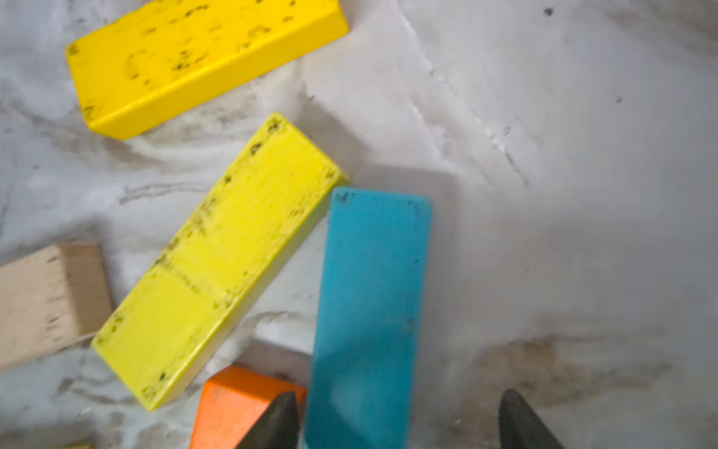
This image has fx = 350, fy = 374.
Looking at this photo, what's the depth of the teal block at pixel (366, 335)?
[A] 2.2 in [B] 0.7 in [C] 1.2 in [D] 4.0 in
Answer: D
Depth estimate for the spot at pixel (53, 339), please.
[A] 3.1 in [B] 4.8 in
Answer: B
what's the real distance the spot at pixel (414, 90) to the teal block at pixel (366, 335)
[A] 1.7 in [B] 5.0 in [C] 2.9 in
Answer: C
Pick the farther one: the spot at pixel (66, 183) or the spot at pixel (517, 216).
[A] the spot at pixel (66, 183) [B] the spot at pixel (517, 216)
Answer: A
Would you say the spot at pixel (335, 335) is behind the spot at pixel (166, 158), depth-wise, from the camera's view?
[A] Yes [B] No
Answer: B
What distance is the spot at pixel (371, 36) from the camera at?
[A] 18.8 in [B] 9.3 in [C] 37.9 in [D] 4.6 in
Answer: D
